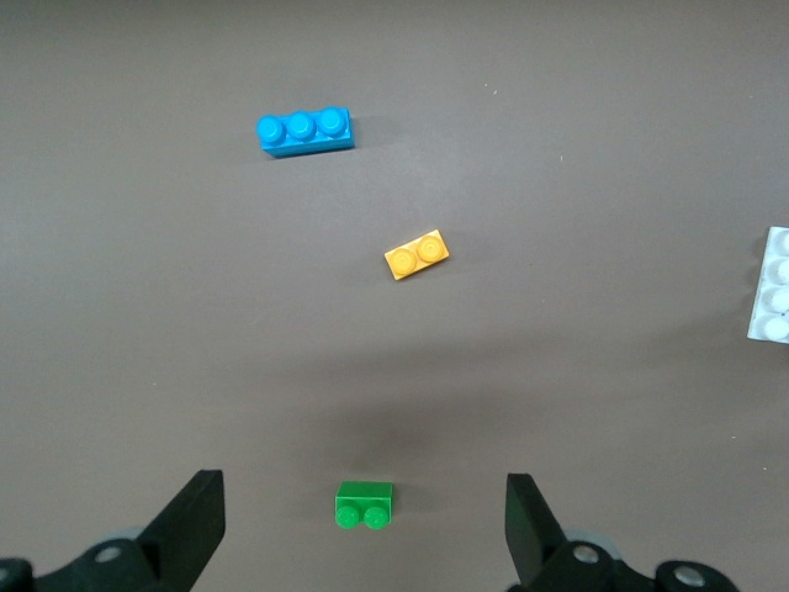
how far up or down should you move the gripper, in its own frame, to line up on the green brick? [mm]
193mm down
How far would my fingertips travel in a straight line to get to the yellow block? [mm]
357mm
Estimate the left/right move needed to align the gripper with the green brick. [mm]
28mm to the left
